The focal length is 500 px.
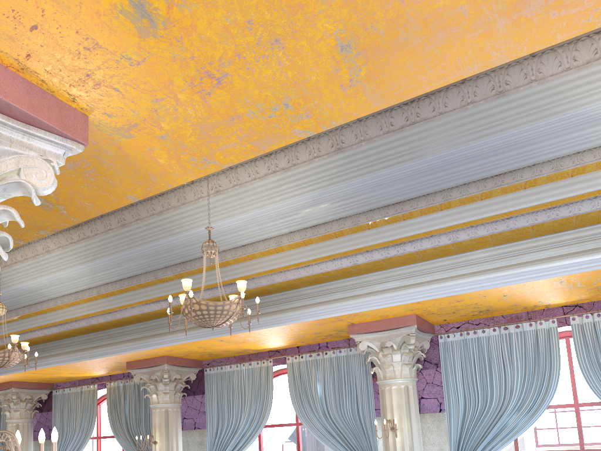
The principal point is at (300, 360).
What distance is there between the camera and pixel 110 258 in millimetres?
7593

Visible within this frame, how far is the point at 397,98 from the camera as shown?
2406mm

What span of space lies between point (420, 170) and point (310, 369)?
169 inches

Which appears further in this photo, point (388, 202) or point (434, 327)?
point (434, 327)

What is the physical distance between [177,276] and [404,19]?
19.8 feet

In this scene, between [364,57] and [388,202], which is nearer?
[364,57]

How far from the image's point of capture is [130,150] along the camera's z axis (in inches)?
106

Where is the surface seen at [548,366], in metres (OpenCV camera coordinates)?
(3.53, 0.08, 7.15)

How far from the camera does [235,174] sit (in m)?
6.14

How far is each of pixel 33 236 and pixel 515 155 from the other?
4.59m

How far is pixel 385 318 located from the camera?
733cm

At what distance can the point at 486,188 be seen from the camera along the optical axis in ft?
17.6

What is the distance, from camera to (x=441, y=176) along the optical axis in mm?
5518

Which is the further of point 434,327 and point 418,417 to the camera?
point 434,327

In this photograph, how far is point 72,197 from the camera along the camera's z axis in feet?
10.4

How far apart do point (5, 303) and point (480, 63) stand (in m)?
9.52

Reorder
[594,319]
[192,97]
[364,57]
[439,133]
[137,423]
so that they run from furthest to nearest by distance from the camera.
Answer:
[137,423] > [594,319] > [439,133] > [192,97] > [364,57]

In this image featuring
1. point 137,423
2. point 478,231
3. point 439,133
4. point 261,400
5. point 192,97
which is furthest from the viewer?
point 137,423

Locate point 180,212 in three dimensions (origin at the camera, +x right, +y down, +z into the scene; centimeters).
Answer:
(-160, -197, 670)

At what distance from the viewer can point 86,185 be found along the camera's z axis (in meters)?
3.03

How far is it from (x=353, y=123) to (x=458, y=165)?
47.5 inches

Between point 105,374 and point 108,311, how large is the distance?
137 inches

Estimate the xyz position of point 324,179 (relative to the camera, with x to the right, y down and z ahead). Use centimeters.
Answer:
(27, -208, 578)
